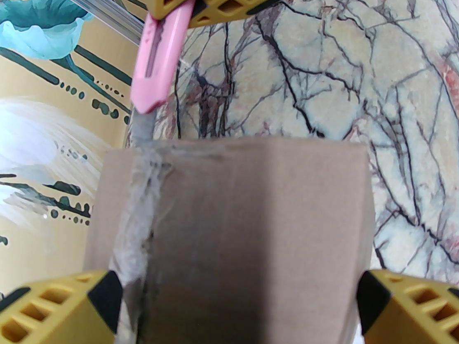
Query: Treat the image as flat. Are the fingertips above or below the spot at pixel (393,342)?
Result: above
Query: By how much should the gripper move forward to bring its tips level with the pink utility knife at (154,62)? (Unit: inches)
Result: 2.4
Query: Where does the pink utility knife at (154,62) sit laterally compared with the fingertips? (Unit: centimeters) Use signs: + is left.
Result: 3.1
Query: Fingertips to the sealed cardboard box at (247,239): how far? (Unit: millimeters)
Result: 21
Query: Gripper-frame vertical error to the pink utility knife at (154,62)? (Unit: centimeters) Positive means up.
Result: 6.6
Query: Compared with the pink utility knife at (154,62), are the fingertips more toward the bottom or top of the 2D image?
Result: bottom
